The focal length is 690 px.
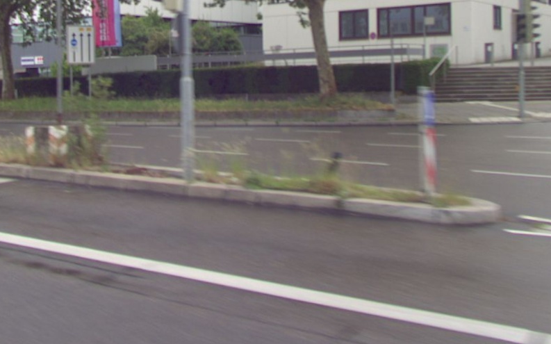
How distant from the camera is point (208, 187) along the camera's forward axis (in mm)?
9923

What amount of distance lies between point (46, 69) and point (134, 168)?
46.1 m

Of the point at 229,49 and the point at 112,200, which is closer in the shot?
the point at 112,200

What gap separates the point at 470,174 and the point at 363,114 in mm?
11615

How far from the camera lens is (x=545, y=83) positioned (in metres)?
30.2

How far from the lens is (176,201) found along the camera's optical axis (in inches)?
364

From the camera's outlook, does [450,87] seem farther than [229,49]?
No

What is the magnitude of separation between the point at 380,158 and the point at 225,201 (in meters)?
6.68

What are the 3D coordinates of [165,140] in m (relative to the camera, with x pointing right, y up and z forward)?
(-3.37, 0.89, 20.92)

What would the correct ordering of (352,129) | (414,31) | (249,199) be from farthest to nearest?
(414,31) > (352,129) > (249,199)

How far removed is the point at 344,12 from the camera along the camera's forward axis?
3959 centimetres

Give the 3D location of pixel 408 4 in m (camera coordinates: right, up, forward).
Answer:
(7.02, 8.67, 37.60)

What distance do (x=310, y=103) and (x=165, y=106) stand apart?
20.7ft

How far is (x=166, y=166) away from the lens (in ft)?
46.2

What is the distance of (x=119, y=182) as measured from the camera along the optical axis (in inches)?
417

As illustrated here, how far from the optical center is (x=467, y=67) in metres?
36.5

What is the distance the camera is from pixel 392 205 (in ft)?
28.0

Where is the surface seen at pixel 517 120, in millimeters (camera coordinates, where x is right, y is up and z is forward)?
(7697, 1685, 23885)

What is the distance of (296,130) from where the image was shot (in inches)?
928

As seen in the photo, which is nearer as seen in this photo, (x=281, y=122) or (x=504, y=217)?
(x=504, y=217)

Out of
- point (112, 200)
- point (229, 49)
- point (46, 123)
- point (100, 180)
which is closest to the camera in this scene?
point (112, 200)

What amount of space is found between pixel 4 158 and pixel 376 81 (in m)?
19.8

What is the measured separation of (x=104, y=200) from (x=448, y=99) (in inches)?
854
